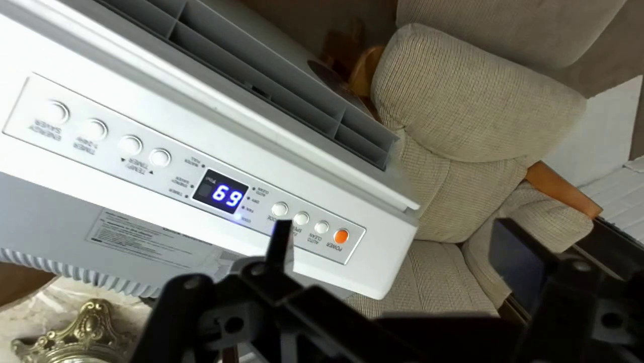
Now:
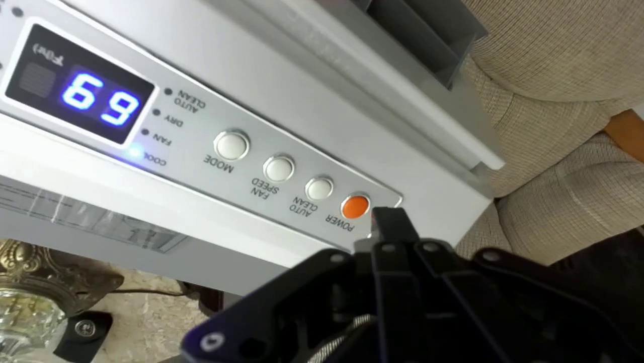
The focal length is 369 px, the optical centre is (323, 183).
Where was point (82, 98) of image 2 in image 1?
[220, 195]
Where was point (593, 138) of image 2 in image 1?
[519, 185]
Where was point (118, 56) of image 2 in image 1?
[235, 176]
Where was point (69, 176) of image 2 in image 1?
[209, 231]
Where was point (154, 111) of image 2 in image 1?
[247, 197]
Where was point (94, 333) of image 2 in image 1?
out of view
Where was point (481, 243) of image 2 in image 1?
[451, 280]
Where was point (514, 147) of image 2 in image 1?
[461, 199]
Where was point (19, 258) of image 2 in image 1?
[88, 329]
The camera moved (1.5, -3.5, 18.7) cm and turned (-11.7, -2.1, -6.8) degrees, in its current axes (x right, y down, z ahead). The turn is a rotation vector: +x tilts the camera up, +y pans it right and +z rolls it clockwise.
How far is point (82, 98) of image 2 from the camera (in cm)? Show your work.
Match in image 1: (220, 195)
Lens distortion: small
With the camera's turn undone = (220, 195) rotated by (11.7, 2.1, 6.8) degrees = (237, 108)
Shift in x = 237 - 82 = 155 px
Pixels from centre = 237 - 323 = -86 px
Depth = (focal length * move right - pixels from centre * move ahead) / shift = (369 * 1.5 - (-86) * 18.7) / 155 = (553.5 - (-1608.2)) / 155 = 2161.7 / 155 = 13.9 cm
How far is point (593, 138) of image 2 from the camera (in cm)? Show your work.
Match in image 1: (519, 185)
Lens distortion: small
With the camera's turn undone = (519, 185) rotated by (11.7, 2.1, 6.8) degrees = (542, 133)
Shift in x = 542 - 593 = -51 px
Pixels from centre = 542 - 323 = 219 px
Depth = (focal length * move right - pixels from centre * move ahead) / shift = (369 * 1.5 - 219 * 18.7) / (-51) = (553.5 - 4095.3) / (-51) = -3541.8 / (-51) = 69.4 cm
